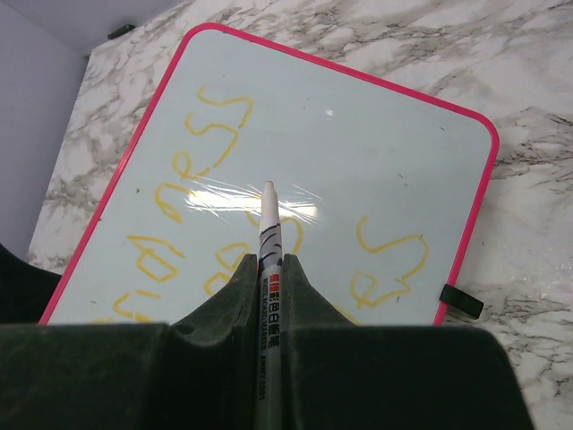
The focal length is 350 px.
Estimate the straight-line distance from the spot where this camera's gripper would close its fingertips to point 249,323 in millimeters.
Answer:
52

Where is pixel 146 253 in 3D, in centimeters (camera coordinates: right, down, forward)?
(-11.1, 2.9, 27.3)

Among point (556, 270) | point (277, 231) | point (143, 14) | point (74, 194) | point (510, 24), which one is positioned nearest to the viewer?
point (277, 231)

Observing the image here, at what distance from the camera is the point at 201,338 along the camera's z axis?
0.230 ft

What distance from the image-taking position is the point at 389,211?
270mm

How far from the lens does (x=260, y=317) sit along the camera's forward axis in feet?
0.38

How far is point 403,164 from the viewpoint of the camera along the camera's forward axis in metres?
0.28

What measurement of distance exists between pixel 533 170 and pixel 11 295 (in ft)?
1.53

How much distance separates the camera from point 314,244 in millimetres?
268

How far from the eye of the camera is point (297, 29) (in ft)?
1.53

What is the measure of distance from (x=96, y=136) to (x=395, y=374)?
747 mm

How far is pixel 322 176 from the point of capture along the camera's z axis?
277 mm

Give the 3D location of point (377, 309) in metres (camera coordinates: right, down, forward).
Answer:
(0.065, 0.068, 0.258)

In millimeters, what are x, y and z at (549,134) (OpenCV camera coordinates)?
(212, -67, 282)

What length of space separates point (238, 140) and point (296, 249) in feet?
0.33

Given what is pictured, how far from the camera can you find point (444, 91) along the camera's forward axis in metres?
0.34

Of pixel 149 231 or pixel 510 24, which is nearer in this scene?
pixel 149 231

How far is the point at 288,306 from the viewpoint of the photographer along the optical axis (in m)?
0.09

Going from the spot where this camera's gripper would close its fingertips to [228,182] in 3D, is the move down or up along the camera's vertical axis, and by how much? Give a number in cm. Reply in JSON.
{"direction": "up", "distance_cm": 4.7}

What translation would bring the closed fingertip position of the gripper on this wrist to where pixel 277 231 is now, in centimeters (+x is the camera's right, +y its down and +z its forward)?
(0.1, -1.3, 0.5)

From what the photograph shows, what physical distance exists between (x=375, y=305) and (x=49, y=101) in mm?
830

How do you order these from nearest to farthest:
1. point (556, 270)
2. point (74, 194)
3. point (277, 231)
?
point (277, 231) < point (556, 270) < point (74, 194)

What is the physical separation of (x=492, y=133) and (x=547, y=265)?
0.356 feet

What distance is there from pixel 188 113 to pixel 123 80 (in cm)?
48.0

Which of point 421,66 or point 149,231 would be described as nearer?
point 149,231

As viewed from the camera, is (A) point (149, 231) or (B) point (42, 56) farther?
(B) point (42, 56)

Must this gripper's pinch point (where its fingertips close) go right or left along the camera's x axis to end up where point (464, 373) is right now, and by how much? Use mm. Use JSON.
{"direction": "right", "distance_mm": 23}
